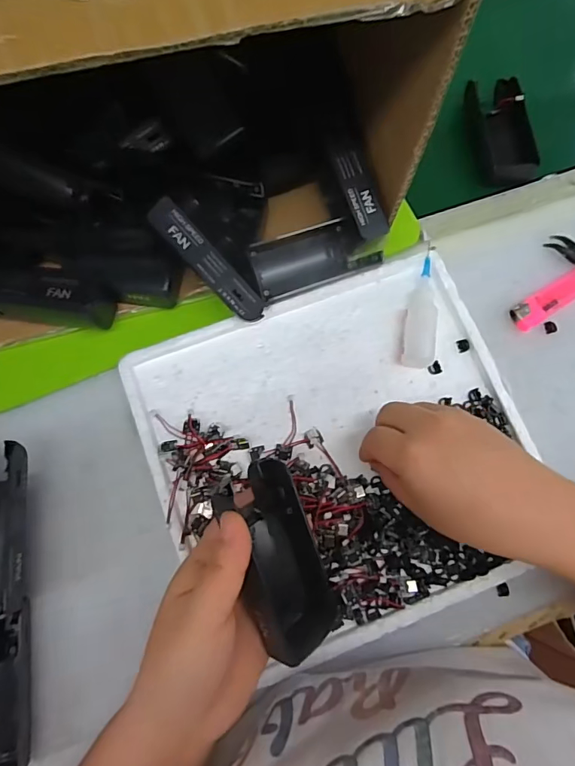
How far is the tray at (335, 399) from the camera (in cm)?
35.2
